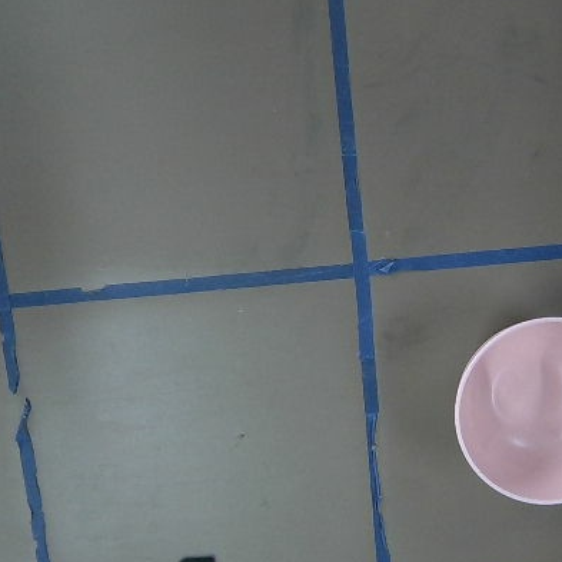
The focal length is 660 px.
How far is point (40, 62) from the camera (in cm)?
42.7
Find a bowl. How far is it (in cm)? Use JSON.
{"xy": [549, 408], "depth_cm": 46.8}
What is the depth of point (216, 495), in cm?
47.3
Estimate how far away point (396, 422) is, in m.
0.470
